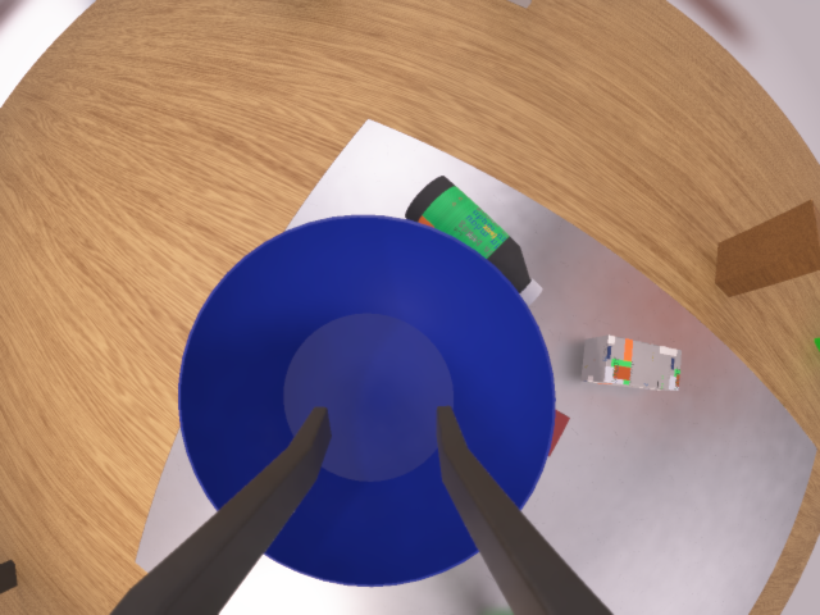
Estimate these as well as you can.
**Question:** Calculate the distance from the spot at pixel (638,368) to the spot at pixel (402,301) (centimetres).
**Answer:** 24

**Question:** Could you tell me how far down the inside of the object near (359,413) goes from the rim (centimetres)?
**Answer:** 9

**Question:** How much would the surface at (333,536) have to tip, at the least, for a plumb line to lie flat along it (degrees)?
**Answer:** 29

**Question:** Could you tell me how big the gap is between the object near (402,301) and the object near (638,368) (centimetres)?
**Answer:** 9

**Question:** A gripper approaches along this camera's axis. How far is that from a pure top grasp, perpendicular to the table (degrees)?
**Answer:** 11

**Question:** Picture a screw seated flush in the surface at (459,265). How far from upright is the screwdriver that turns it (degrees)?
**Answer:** 71

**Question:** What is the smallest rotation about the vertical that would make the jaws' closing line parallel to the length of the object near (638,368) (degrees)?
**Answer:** 12

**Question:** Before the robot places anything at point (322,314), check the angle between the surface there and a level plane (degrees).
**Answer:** 49

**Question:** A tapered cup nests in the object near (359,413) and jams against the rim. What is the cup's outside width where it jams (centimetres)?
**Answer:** 26

